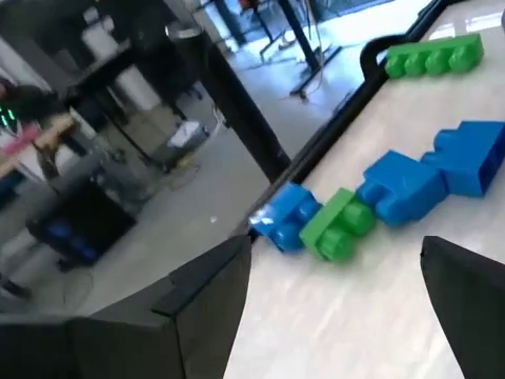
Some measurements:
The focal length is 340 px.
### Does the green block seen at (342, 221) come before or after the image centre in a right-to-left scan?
before

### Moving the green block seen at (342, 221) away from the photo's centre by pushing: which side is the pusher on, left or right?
left

